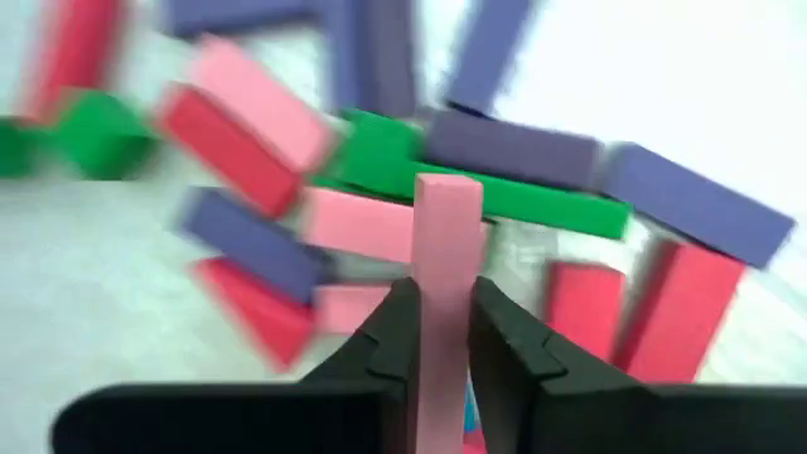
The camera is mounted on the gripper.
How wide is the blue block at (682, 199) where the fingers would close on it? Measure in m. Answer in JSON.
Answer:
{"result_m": 0.024}
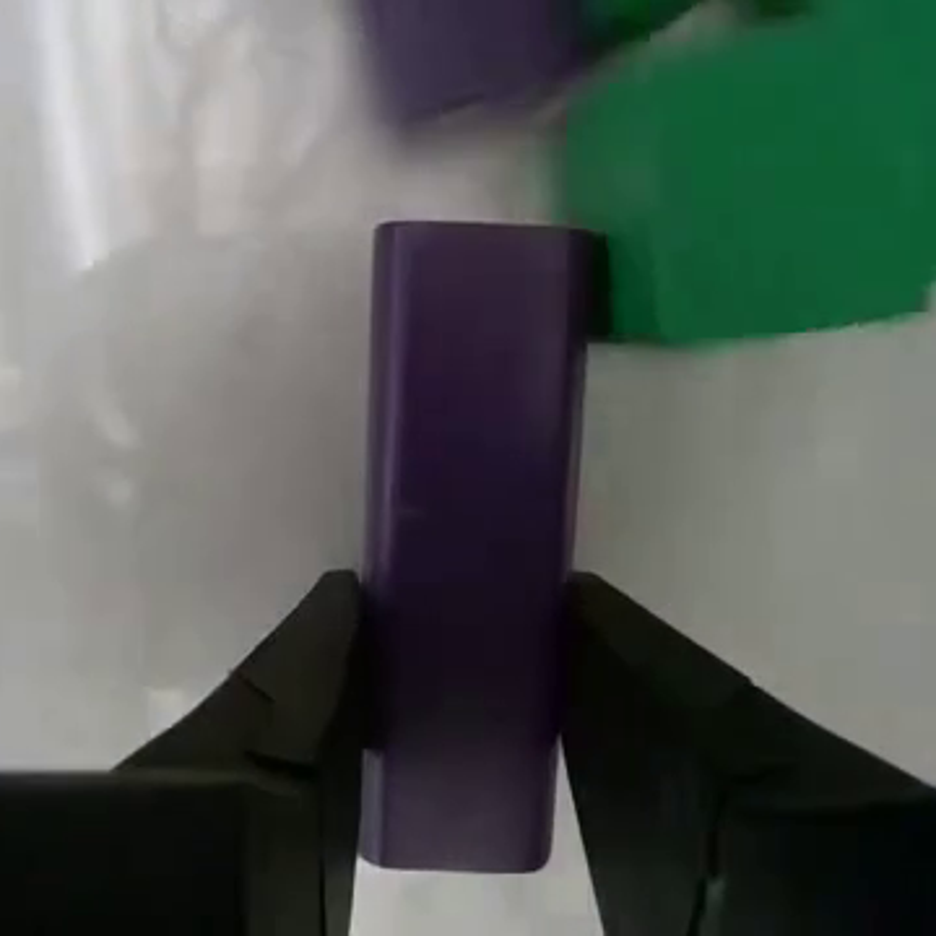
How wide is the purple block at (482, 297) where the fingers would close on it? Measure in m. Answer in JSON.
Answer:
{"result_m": 0.021}
